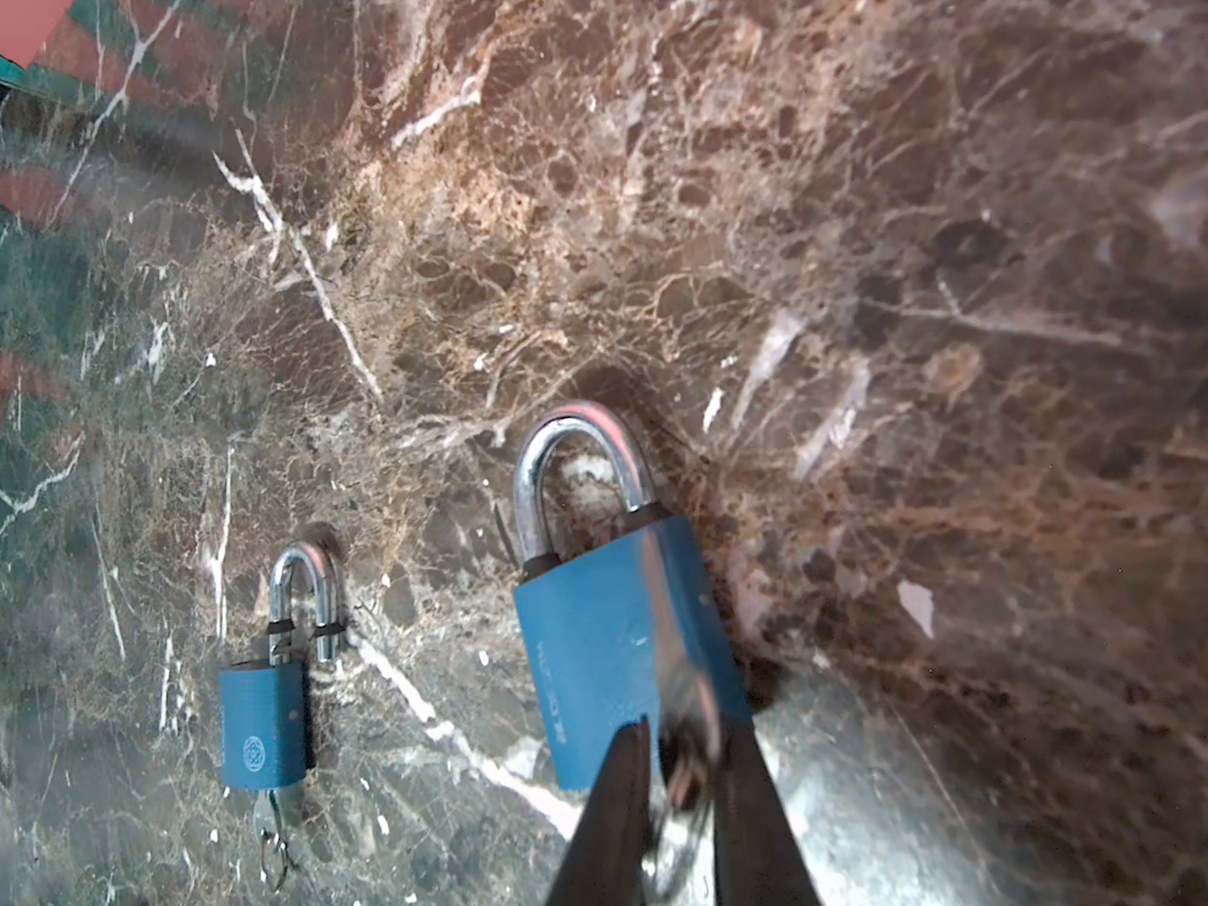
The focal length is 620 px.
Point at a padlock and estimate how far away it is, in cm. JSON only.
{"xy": [581, 600], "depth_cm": 12.0}
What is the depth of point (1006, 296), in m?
0.097
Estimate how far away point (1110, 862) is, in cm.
8.6
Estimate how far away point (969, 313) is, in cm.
10.0
